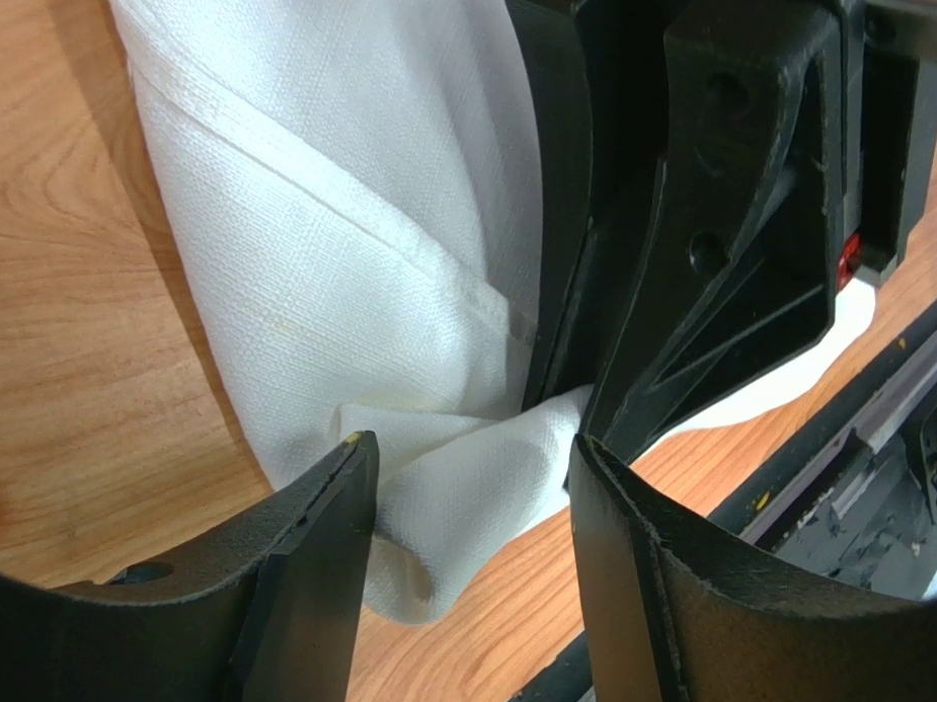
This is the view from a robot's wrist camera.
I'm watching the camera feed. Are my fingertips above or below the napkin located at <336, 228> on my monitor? below
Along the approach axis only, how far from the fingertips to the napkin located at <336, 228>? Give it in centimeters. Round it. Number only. 4
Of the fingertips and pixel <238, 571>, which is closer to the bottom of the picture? pixel <238, 571>
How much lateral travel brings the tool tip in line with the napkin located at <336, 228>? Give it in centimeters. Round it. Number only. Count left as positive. 3
